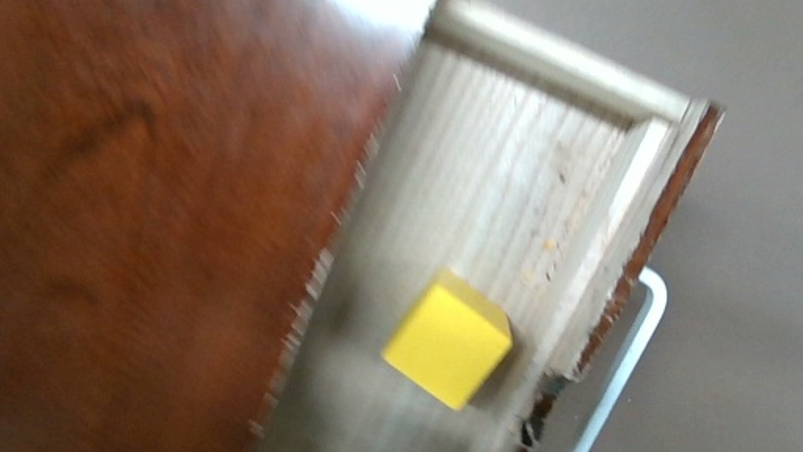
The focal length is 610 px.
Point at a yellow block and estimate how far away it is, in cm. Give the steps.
Location: (449, 342)
Opposite edges: (411, 310), (492, 371)
Size in pixels = √((492 − 411)² + (371 − 310)²) = 101 px
Actual size ≈ 5.1 cm
Depth = focal length × actual size / size in pixels = 610 × 5.1 / 101 = 30.8 cm
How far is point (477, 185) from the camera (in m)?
0.342
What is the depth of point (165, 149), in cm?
26.6
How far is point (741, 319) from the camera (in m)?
0.459
